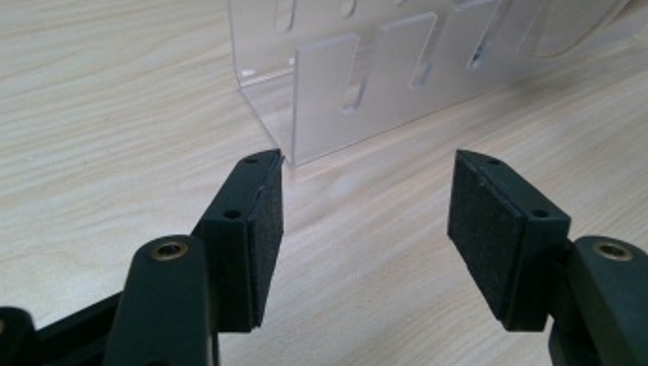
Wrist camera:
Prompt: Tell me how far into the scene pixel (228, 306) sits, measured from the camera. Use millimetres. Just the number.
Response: 83

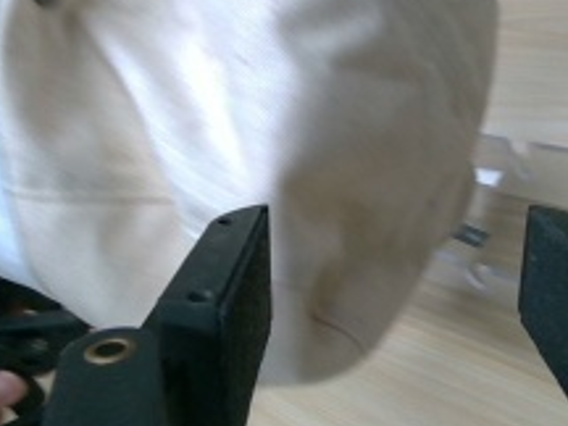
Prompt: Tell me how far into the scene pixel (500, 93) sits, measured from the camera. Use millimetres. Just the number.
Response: 355

